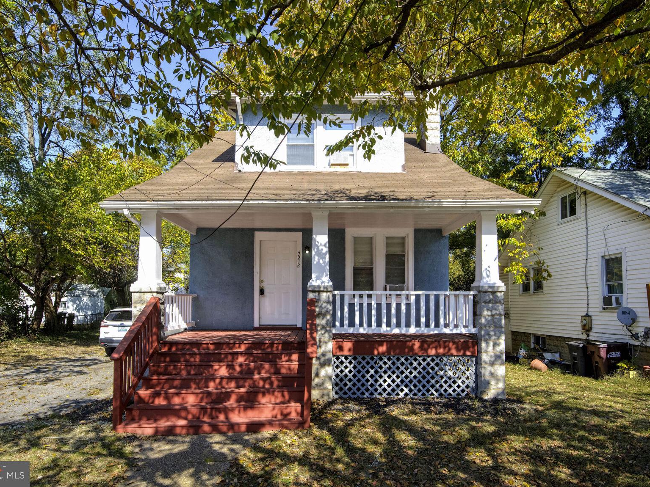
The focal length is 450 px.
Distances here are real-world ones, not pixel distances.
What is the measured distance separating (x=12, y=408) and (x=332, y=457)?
570 centimetres

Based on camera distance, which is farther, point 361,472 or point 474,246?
point 474,246

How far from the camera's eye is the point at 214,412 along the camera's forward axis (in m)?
6.20

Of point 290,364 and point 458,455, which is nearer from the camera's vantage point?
point 458,455

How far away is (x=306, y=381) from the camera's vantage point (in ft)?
20.7

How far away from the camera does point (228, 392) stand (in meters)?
6.49

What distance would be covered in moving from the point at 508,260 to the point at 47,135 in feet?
77.2

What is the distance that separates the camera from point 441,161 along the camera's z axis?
10.7 m

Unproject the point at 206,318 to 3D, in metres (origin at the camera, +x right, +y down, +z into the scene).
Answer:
(-2.62, 1.65, 9.79)

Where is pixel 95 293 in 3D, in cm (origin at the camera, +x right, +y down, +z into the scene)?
(-1583, 348, 3049)

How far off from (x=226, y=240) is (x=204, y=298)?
1.35 m

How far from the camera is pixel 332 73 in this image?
6156 millimetres

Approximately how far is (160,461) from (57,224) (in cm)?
1240

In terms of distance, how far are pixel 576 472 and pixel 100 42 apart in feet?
23.5

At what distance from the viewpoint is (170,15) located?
5.10 metres

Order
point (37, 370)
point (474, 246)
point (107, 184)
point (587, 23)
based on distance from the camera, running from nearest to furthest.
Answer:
point (587, 23)
point (37, 370)
point (107, 184)
point (474, 246)

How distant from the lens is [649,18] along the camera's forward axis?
541 cm

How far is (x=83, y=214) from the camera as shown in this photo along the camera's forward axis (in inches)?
577

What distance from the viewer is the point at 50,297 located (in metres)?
19.3

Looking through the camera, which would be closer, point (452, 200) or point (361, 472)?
point (361, 472)

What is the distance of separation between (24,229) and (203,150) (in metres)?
8.37

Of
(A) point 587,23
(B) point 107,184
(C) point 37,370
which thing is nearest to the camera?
(A) point 587,23

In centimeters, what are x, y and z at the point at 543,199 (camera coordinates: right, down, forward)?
(753, -151, 1552)
